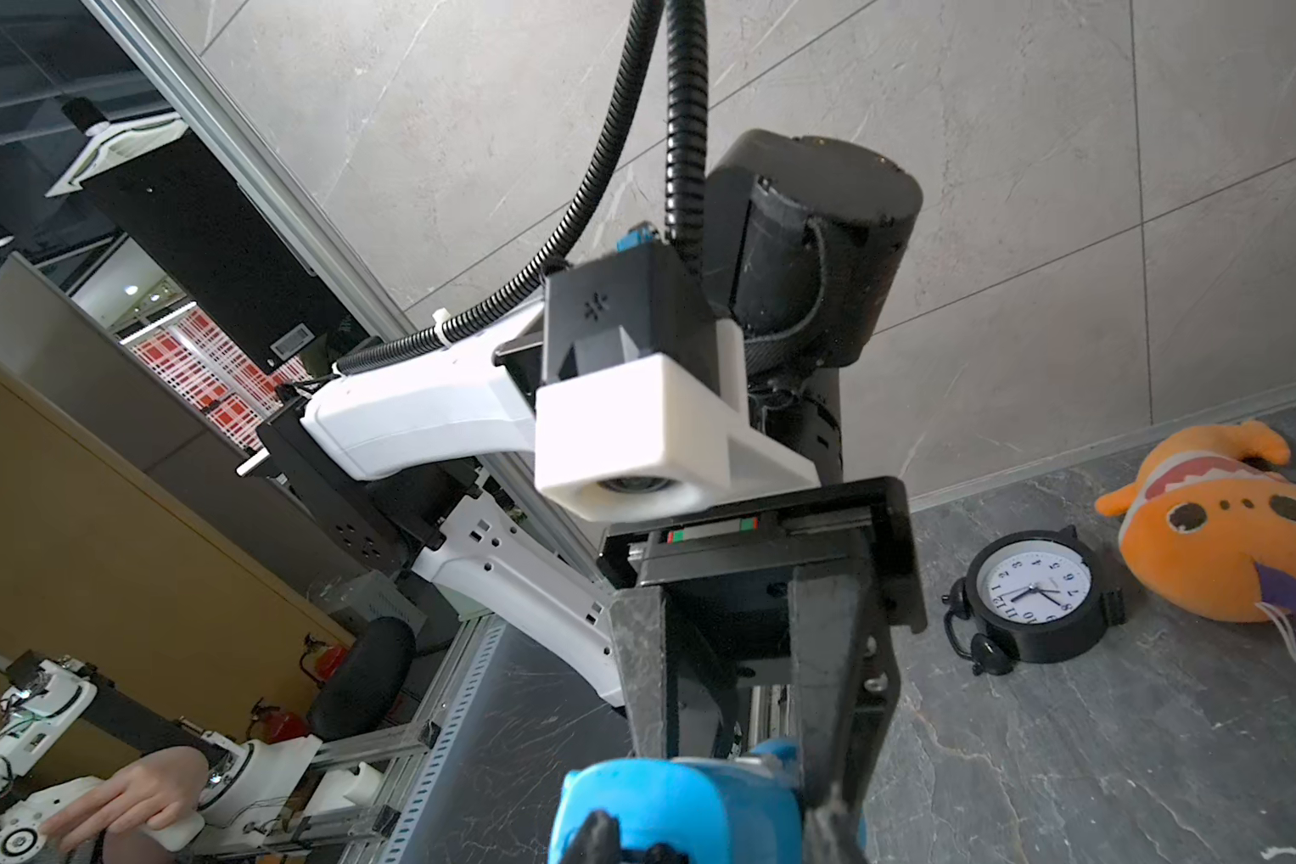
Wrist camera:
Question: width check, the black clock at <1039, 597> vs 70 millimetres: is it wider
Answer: Yes.

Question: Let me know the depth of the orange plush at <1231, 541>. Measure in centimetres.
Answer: 37.6 centimetres, roughly.

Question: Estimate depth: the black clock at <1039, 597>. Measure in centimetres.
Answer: Estimated at 47.5 centimetres.

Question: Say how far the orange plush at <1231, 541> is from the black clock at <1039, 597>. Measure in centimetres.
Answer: About 13.2 centimetres, straight-line.

